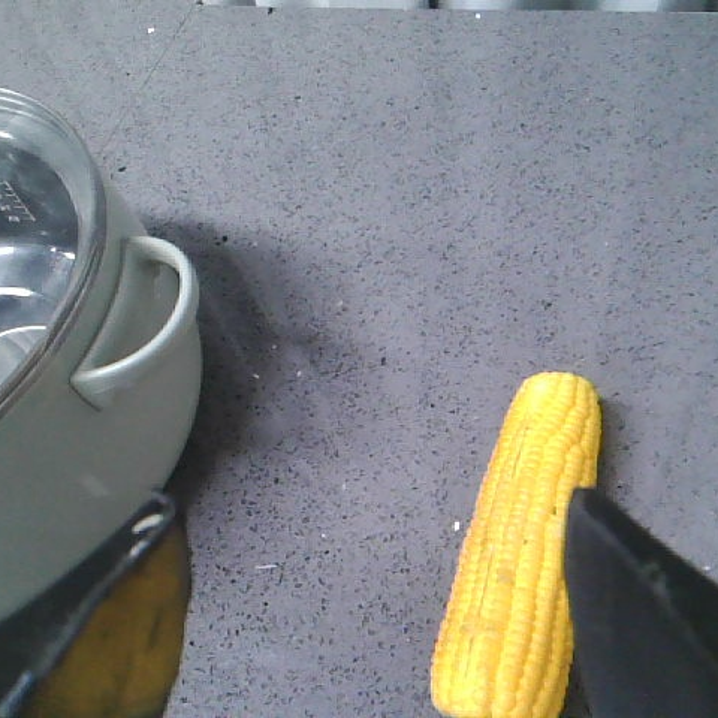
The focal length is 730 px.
> How far forward, along the gripper's axis, is the bright yellow corn cob near (504, 643) from the tips of the jaws?
[A] 50 cm [B] 103 cm [C] 12 cm [D] 24 cm
[C] 12 cm
> How far is it from the fingertips to the pot near (45, 344)?
[A] 20 cm [B] 43 cm [C] 93 cm [D] 203 cm
[A] 20 cm
> Tell me the sideways offset of the bright yellow corn cob near (504, 643) relative to the end effector.
[A] right 5 cm [B] left 5 cm
[A] right 5 cm
> up or down in the cam view to aim at the bright yellow corn cob near (504, 643)
[A] down [B] up
[A] down
